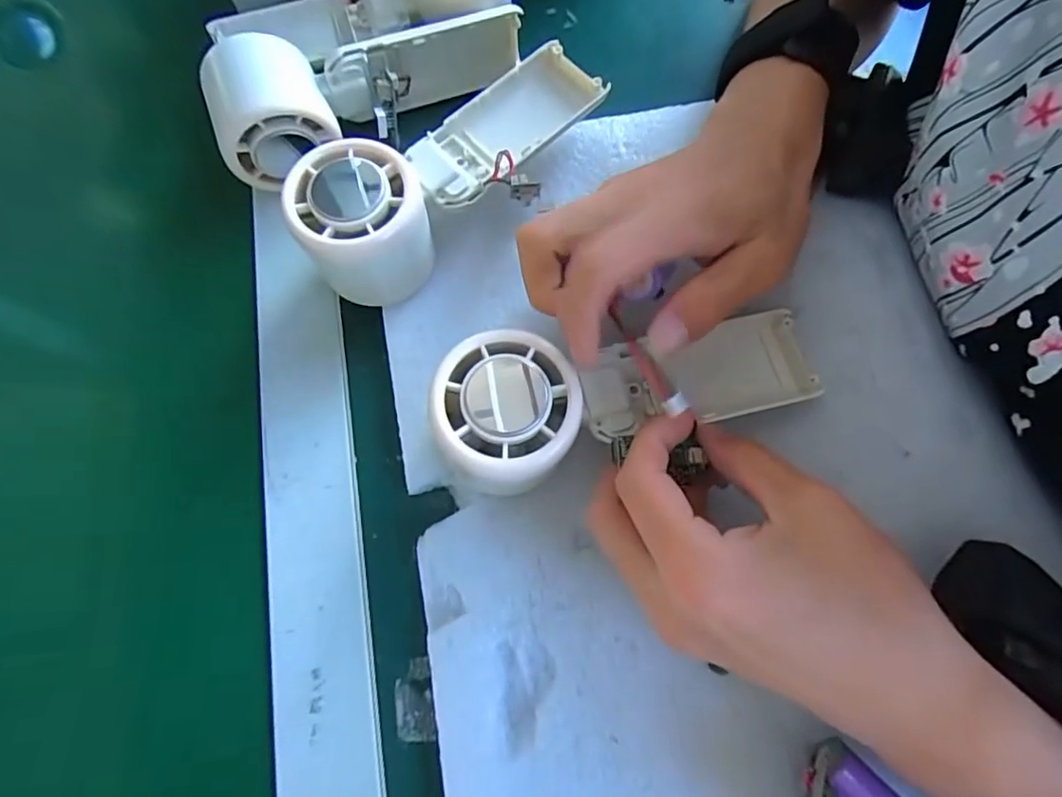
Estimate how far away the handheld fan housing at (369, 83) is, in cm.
30.0
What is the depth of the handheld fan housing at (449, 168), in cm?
27.2
